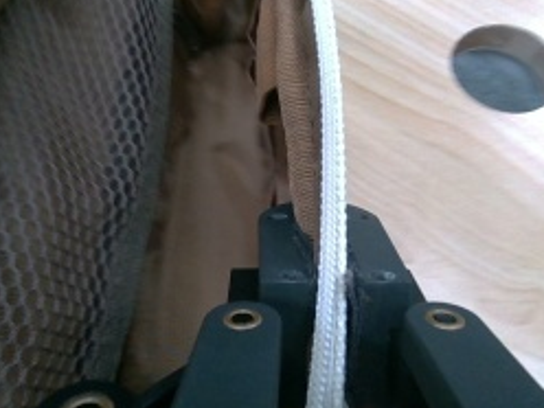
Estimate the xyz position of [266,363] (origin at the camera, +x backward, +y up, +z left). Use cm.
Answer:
(-6.3, -2.1, 0.1)

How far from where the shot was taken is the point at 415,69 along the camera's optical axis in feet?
0.729

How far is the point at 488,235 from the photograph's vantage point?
189mm

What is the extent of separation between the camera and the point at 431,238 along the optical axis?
0.189m

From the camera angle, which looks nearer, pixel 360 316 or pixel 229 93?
pixel 360 316

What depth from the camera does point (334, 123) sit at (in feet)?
0.298

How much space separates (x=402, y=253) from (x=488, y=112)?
0.260 ft

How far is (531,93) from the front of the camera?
21.9 centimetres

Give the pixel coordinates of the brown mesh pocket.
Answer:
(40,224)

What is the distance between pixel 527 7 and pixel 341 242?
0.706 ft

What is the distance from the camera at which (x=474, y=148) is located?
20.5cm

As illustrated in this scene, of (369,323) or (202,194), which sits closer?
(369,323)

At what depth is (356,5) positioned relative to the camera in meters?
0.238

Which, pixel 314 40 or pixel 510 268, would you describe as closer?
pixel 314 40

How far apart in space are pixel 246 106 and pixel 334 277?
0.470 ft

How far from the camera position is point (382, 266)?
0.083m

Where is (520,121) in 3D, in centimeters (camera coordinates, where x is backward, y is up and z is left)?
(-21.0, 3.6, -11.0)

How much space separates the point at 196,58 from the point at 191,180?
6.4 centimetres
